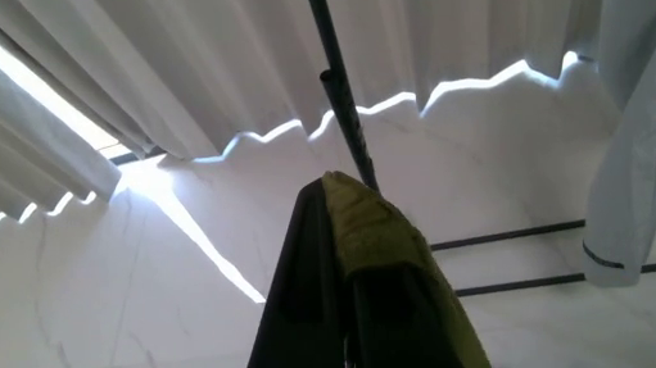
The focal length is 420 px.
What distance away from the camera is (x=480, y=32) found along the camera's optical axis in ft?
4.424

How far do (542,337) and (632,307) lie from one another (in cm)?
21.2

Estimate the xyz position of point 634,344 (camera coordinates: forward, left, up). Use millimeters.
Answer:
(967, -683, -360)

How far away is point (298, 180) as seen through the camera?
58.18 inches

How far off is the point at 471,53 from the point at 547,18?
0.731 feet

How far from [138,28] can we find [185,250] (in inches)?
29.18

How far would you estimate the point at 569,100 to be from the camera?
1372mm

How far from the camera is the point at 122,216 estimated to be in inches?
63.89

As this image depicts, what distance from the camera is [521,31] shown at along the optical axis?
1362 millimetres

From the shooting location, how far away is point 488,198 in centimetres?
126.6

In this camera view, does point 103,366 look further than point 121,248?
No

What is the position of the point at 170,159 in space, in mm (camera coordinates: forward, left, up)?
(1728, 670, 104)

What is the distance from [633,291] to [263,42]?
118.9cm

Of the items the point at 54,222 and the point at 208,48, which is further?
the point at 54,222

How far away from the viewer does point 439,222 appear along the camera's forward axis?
126.4cm

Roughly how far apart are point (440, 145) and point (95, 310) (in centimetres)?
132.5

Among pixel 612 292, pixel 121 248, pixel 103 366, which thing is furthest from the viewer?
pixel 121 248

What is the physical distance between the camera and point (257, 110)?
1.556 m

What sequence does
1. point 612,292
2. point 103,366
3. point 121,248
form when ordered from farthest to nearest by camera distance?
point 121,248
point 103,366
point 612,292

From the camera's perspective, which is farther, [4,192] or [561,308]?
[4,192]

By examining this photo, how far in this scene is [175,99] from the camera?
1.427m

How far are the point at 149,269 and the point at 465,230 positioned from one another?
1.068 metres

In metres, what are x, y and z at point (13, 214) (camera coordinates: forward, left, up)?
(1.808, 1.462, -0.141)
